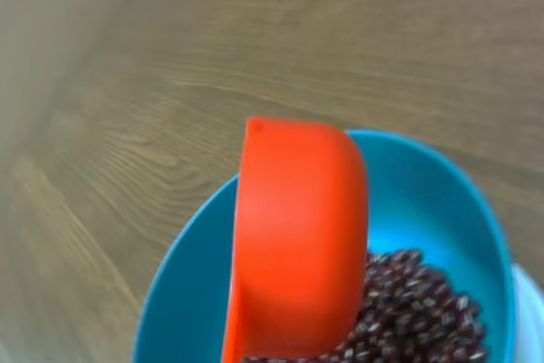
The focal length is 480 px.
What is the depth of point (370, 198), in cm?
23.2
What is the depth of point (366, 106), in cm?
35.8
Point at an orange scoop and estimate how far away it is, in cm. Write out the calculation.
Position in the image: (299, 238)
Edge pixels: (231, 277), (362, 289)
Apparent span = sqrt((362 - 231)^2 + (289 - 277)^2) = 132 px
Real span: about 3.0 cm
Distance from the camera = focal length * real span / apparent span = 480 * 3.0 / 132 = 10.9 cm
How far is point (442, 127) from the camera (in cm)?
30.7
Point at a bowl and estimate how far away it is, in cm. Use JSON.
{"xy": [431, 214], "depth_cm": 20.7}
